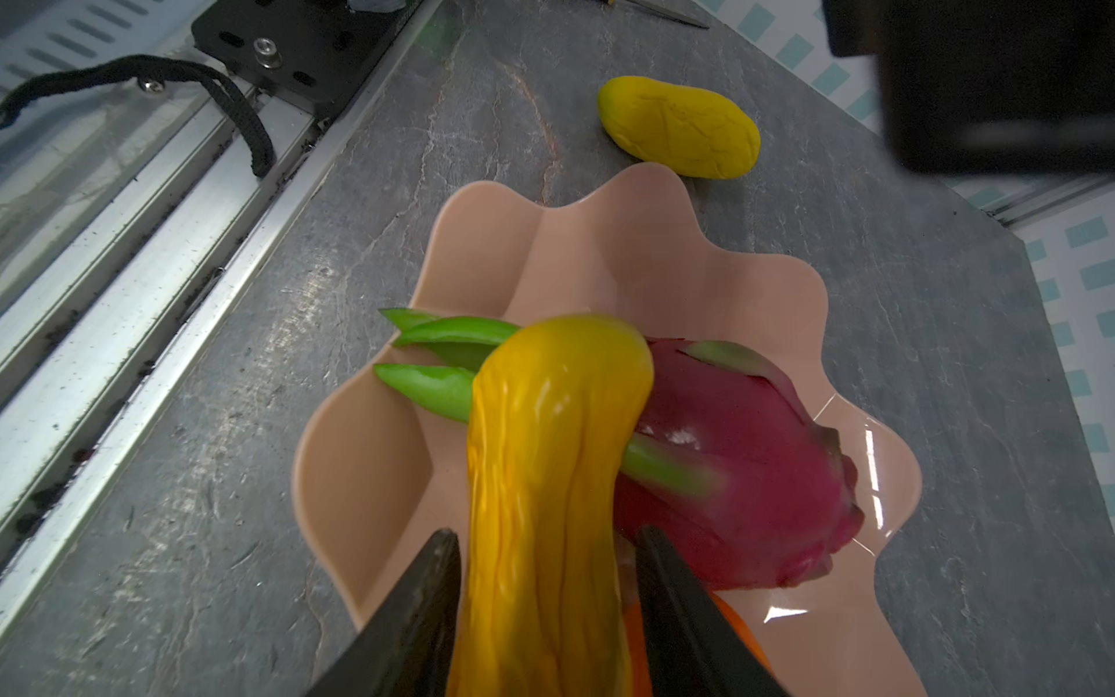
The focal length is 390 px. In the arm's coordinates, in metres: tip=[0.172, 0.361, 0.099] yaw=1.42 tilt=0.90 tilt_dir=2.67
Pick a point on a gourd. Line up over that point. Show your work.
Gourd: pixel (543, 482)
Where the gripper would land: (543, 555)
Error right in the picture ≈ -0.006 m
Error up in the picture ≈ 0.015 m
Picture right, in the arm's axes = (cos(yaw), sin(yaw)) = (cos(1.42), sin(1.42)) = (0.150, 0.989)
Picture up, in the arm's axes = (-sin(yaw), cos(yaw)) = (-0.989, 0.150)
Move = error right × picture right + error up × picture up = -0.006 × (0.150, 0.989) + 0.015 × (-0.989, 0.150) = (-0.016, -0.004) m
Target = tip + move = (0.172, 0.361) + (-0.016, -0.004) = (0.156, 0.357) m
Distance to move = √((-0.016)² + (-0.004)²) = 0.016 m
Already lined up (within 0.02 m)? 0.016 < 0.02, so yes
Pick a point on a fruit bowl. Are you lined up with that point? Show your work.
Fruit bowl: pixel (603, 253)
Where the gripper would land: (543, 555)
Error right in the picture ≈ 0.052 m
Error up in the picture ≈ 0.118 m
Picture right, in the arm's axes = (cos(yaw), sin(yaw)) = (cos(1.42), sin(1.42)) = (0.150, 0.989)
Picture up, in the arm's axes = (-sin(yaw), cos(yaw)) = (-0.989, 0.150)
Move = error right × picture right + error up × picture up = 0.052 × (0.150, 0.989) + 0.118 × (-0.989, 0.150) = (-0.109, 0.069) m
Target = tip + move = (0.172, 0.361) + (-0.109, 0.069) = (0.063, 0.430) m
Distance to move = √((-0.109)² + 0.069²) = 0.129 m
Lined up (within 0.02 m)? 0.129 ≥ 0.02, so no
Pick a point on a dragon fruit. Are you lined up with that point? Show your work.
Dragon fruit: pixel (736, 459)
Where the gripper would land: (543, 555)
Error right in the picture ≈ 0.065 m
Error up in the picture ≈ 0.022 m
Picture right, in the arm's axes = (cos(yaw), sin(yaw)) = (cos(1.42), sin(1.42)) = (0.150, 0.989)
Picture up, in the arm's axes = (-sin(yaw), cos(yaw)) = (-0.989, 0.150)
Move = error right × picture right + error up × picture up = 0.065 × (0.150, 0.989) + 0.022 × (-0.989, 0.150) = (-0.012, 0.068) m
Target = tip + move = (0.172, 0.361) + (-0.012, 0.068) = (0.160, 0.429) m
Distance to move = √((-0.012)² + 0.068²) = 0.069 m
Lined up (within 0.02 m)? 0.069 ≥ 0.02, so no
